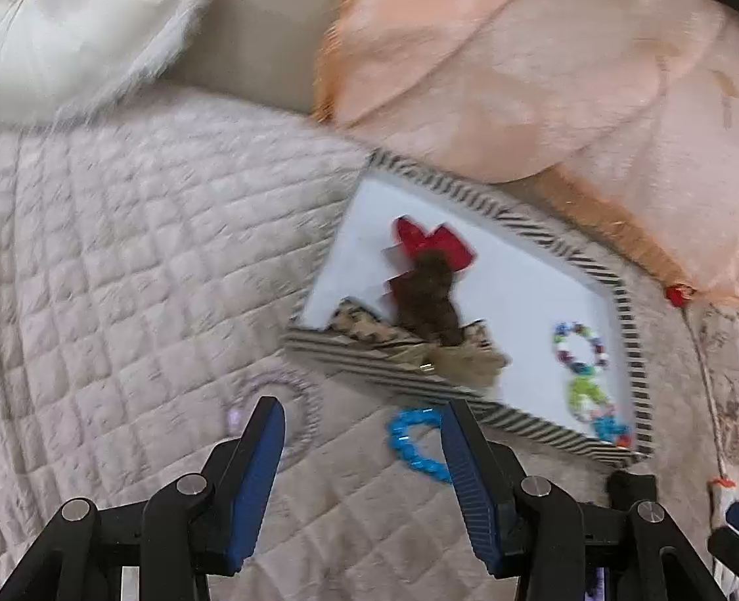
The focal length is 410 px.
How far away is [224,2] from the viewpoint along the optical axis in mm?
381

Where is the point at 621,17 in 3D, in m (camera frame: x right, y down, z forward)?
(0.340, -0.383, 0.364)

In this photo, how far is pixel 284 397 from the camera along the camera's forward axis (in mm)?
248

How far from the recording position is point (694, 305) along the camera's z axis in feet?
1.85

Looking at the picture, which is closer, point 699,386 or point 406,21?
point 406,21

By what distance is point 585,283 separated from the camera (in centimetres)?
43.6

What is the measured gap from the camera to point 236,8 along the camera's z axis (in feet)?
1.28

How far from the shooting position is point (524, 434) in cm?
28.4

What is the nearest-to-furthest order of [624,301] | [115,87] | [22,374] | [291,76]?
1. [22,374]
2. [115,87]
3. [624,301]
4. [291,76]

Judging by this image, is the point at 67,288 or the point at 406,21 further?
the point at 406,21

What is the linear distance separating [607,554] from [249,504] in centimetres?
7.8

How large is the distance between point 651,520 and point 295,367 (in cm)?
23.1

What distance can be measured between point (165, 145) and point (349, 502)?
363mm

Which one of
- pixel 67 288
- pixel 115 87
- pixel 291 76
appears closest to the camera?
pixel 67 288

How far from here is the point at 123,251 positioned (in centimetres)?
26.9

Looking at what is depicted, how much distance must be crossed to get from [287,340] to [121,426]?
0.12 meters

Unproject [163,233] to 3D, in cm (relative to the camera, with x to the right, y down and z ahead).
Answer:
(-16.4, -5.5, 29.2)

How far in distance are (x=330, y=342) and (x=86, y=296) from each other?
0.18 metres

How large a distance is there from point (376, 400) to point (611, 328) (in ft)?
1.02

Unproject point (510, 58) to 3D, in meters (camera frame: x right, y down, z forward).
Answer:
(0.161, -0.277, 0.383)

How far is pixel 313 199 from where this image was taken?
1.203 feet

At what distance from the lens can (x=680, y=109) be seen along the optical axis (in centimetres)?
37.7

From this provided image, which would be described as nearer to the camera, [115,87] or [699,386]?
[115,87]
